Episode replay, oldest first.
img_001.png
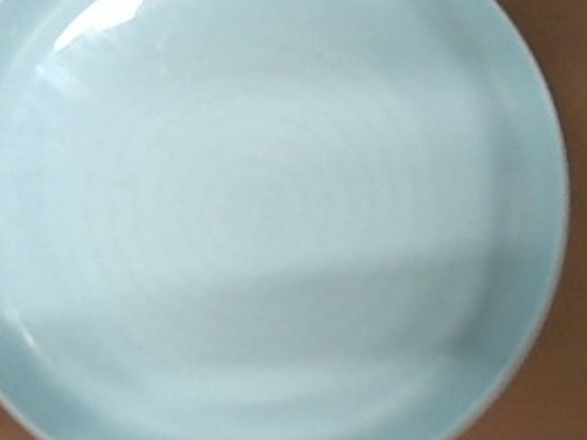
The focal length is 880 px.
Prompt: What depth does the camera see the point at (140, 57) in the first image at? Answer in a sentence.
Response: It's about 25.6cm away.

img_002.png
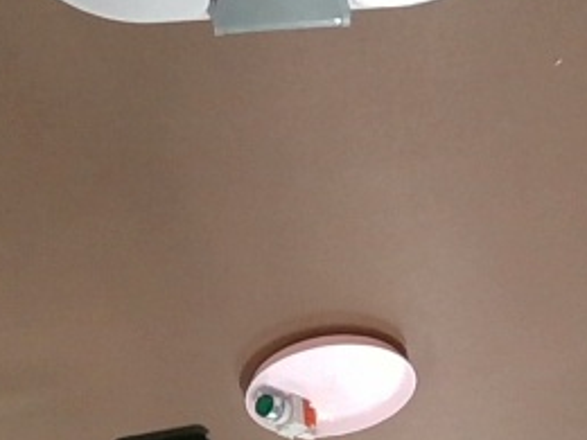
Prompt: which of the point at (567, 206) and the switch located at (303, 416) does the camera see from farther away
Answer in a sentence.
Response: I think the switch located at (303, 416).

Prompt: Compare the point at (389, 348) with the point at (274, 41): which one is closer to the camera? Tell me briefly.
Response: The point at (274, 41).

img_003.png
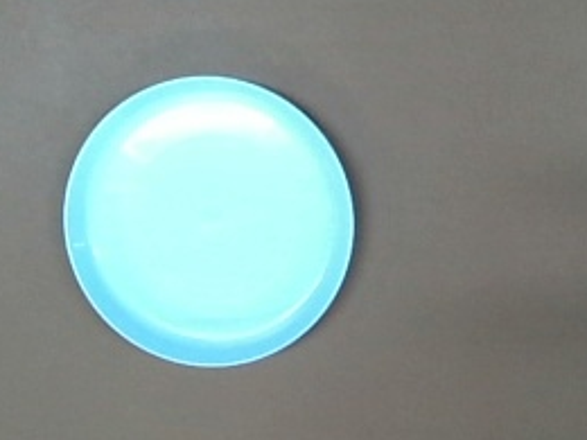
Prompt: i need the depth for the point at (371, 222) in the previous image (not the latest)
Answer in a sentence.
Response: The depth is 75.3cm.

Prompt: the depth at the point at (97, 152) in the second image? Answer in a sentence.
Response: I'd say 66.1cm.

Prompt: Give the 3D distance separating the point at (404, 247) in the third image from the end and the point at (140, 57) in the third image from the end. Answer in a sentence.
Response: They're about 9.8cm apart.

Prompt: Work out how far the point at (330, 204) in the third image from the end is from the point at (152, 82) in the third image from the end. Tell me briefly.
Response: Best guess: 6.4cm.

